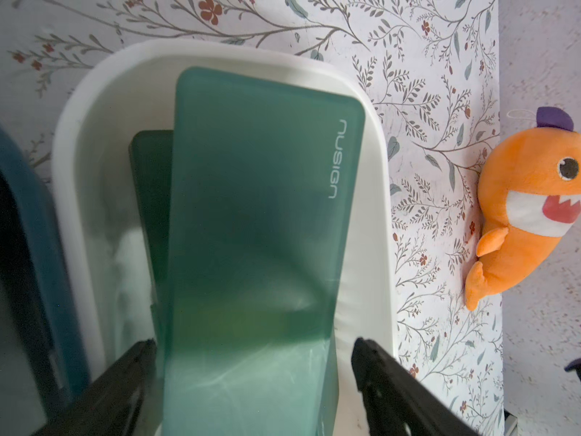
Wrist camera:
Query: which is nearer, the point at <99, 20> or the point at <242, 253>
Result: point at <242, 253>
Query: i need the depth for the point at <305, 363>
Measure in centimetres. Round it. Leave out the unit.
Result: 11
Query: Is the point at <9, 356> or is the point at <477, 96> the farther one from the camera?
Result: point at <477, 96>
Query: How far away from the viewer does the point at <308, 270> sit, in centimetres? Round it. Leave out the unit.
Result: 10
